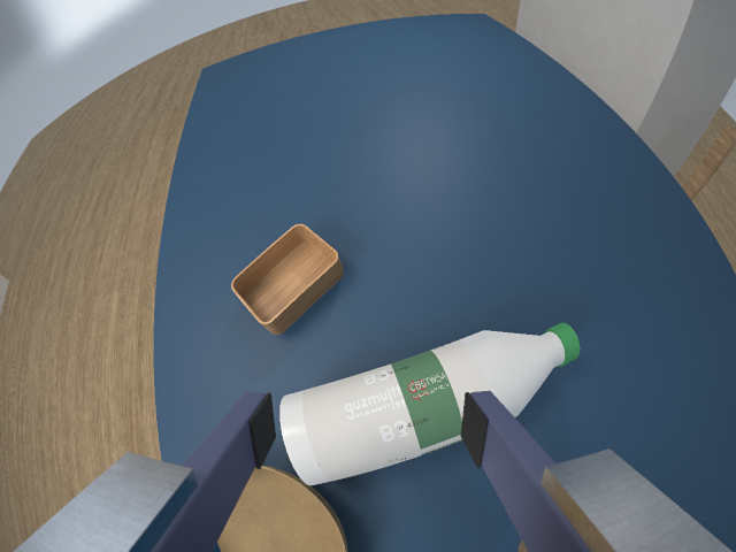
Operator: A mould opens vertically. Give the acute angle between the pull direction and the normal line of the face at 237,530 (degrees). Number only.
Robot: 0
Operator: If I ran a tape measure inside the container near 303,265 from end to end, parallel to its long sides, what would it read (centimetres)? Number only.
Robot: 8.2
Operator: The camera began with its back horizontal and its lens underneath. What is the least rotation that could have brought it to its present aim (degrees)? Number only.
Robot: 28
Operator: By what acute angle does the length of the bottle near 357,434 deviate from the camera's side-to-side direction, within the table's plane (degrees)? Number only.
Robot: 17
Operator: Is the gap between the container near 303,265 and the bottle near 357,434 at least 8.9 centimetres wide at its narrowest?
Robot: no
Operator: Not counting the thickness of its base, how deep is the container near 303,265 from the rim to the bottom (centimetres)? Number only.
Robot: 2.6
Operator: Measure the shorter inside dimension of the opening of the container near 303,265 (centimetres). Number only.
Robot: 5.4
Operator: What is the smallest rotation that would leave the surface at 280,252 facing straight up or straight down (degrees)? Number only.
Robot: 89
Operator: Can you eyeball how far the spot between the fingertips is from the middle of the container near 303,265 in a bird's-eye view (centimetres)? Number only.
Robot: 14.6
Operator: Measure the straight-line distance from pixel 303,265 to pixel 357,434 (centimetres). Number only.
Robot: 17.0
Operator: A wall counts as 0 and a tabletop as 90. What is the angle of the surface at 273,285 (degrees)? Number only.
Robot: 90
